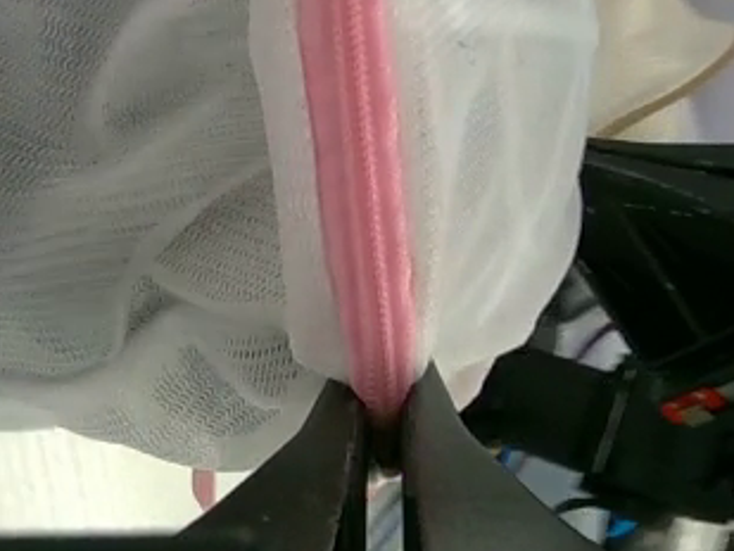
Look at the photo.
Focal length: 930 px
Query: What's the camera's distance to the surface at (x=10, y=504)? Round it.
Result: ~0.25 m
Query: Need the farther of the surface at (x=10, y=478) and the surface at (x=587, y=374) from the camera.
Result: the surface at (x=587, y=374)
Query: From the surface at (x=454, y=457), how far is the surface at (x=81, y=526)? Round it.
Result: ~0.21 m
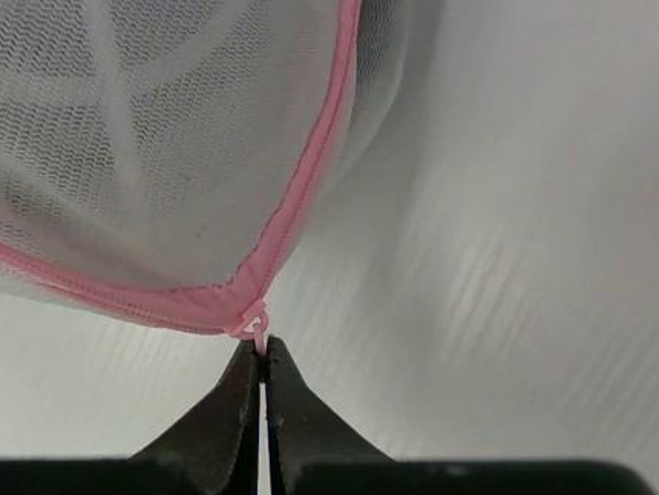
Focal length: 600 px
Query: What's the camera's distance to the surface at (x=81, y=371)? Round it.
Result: ~0.22 m
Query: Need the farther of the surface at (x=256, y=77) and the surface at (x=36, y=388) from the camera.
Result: the surface at (x=36, y=388)
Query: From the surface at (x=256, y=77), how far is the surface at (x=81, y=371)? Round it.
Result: ~0.15 m
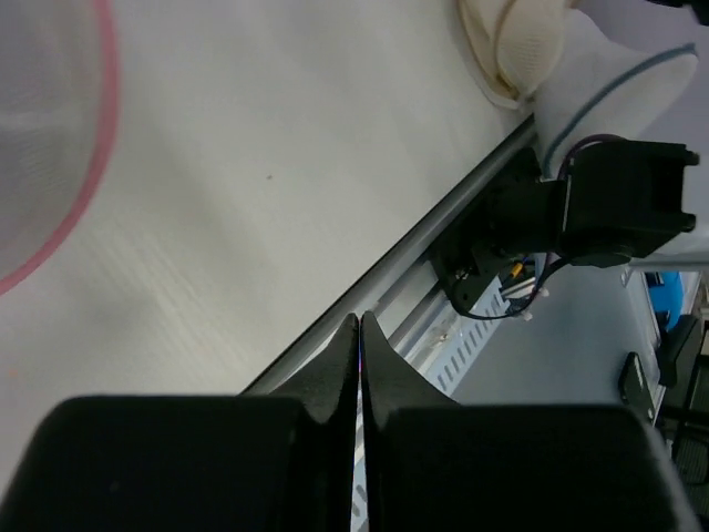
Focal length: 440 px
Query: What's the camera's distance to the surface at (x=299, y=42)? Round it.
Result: ~0.28 m
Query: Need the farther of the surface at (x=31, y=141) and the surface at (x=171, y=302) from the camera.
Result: the surface at (x=171, y=302)
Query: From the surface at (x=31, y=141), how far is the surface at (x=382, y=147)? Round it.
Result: ~0.22 m
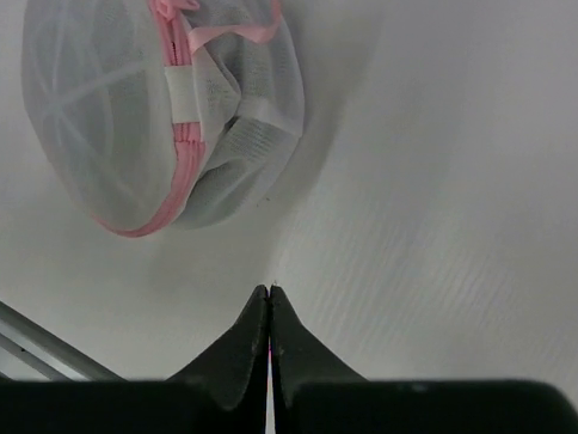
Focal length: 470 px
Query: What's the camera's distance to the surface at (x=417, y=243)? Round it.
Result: ~0.28 m
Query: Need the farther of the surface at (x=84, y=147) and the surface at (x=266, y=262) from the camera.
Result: the surface at (x=266, y=262)
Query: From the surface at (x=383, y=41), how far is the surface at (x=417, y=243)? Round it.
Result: ~0.12 m
